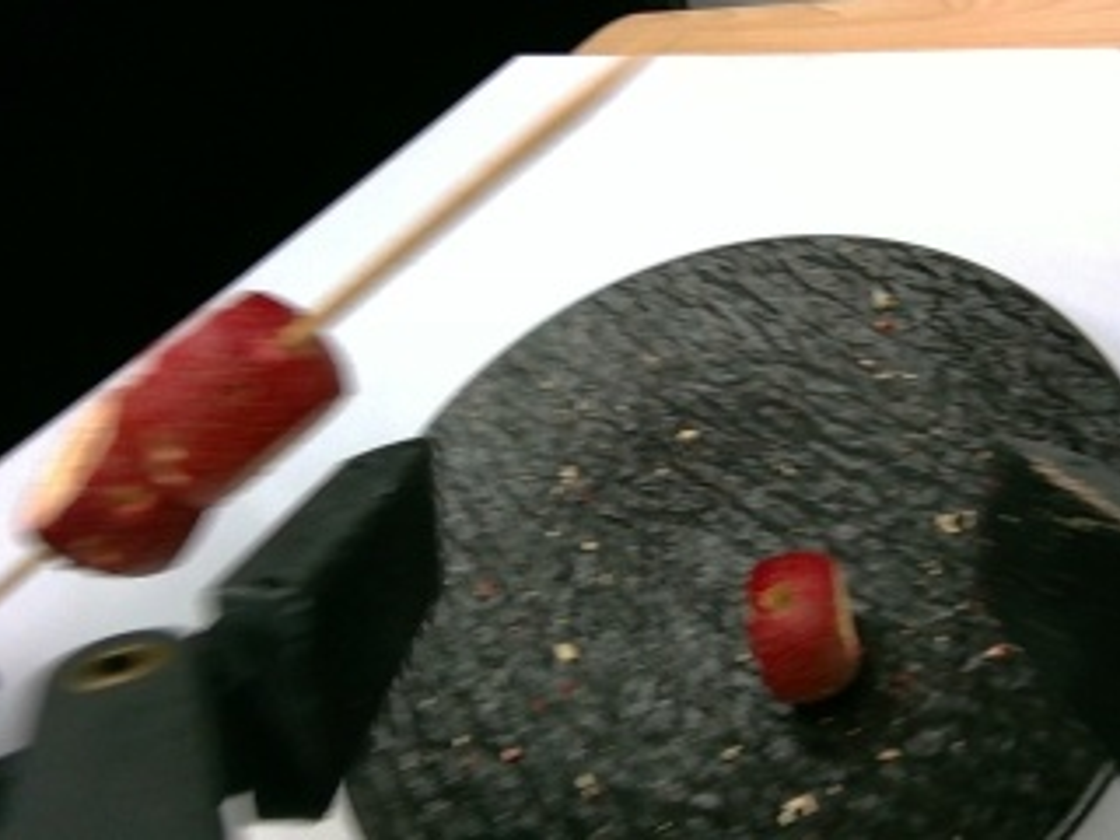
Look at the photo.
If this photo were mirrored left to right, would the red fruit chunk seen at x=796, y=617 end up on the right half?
no

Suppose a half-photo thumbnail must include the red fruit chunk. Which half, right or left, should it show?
right

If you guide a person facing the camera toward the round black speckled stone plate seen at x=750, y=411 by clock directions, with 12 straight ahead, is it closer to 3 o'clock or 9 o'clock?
9 o'clock

